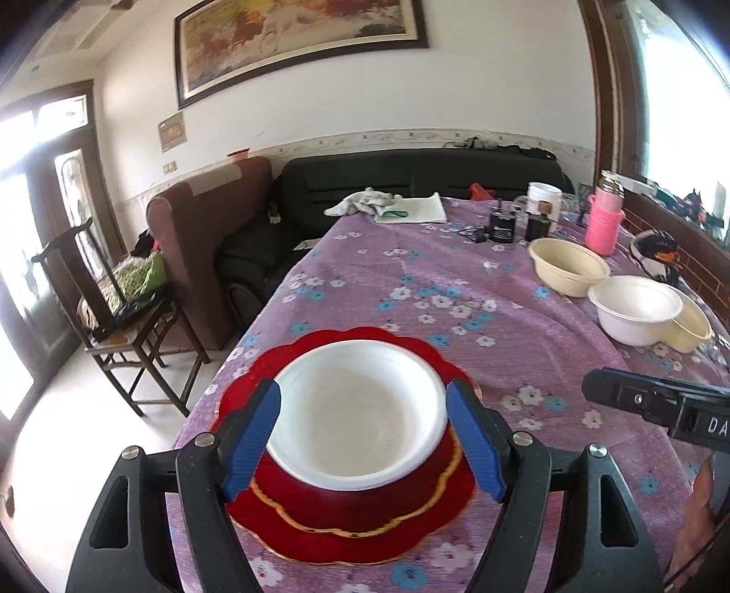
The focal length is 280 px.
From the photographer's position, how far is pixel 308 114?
5.025 ft

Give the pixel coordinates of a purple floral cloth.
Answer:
(411, 292)

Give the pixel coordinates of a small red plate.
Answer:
(361, 516)

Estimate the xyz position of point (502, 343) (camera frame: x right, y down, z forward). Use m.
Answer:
(0.159, 0.042, 0.294)

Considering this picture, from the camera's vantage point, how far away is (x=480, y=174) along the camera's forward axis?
4.572 ft

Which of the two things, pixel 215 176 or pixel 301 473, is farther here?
pixel 215 176

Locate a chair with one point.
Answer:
(119, 315)

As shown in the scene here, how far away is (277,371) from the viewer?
0.768 ft

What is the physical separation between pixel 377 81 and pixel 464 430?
1.95m

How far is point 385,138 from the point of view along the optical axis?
1.58 meters

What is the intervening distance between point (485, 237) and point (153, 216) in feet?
4.33

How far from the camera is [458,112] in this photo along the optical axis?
139.5cm

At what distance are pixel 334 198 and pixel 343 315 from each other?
4.542 ft

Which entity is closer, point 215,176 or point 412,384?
point 412,384

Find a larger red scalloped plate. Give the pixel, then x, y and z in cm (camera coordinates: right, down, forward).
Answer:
(329, 545), at (-2.1, 14.5, 12.3)

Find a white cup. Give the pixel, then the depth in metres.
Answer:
[543,199], 0.513 metres

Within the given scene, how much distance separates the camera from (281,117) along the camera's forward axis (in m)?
1.55

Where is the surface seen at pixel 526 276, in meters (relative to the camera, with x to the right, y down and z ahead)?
(0.258, -0.049, 0.390)

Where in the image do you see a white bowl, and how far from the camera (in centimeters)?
(358, 418), 22.1 centimeters

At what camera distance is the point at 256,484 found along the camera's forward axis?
0.518ft

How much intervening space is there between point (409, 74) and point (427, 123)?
363mm

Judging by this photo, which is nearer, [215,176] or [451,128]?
[215,176]

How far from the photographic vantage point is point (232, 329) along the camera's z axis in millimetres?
1536
